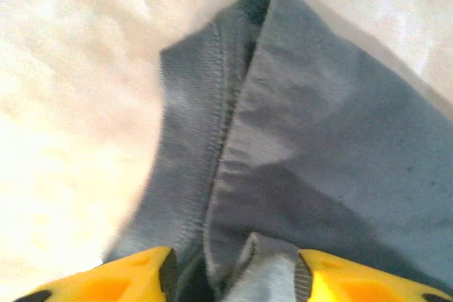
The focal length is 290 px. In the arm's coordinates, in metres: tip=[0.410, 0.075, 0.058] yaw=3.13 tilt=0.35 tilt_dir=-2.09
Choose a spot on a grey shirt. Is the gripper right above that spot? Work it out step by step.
Grey shirt: at (335, 161)
Going straight down, the gripper lands at: (224, 231)
Error right in the image ≈ 0.050 m
Error up in the image ≈ 0.027 m
Image right, in the arm's axes = (cos(yaw), sin(yaw)) = (cos(3.13), sin(3.13)) = (-1.000, 0.012)
Image up, in the arm's axes = (-sin(yaw), cos(yaw)) = (-0.012, -1.000)
Move = error right · image right + error up · image up = 0.050 · (-1.000, 0.012) + 0.027 · (-0.012, -1.000) = (-0.050, -0.026) m
Target = tip + move = (0.410, 0.075) + (-0.050, -0.026) = (0.360, 0.049) m
Distance to move = √((-0.050)² + (-0.026)²) = 0.056 m
Lined up (within 0.02 m)? 0.056 ≥ 0.02, so no
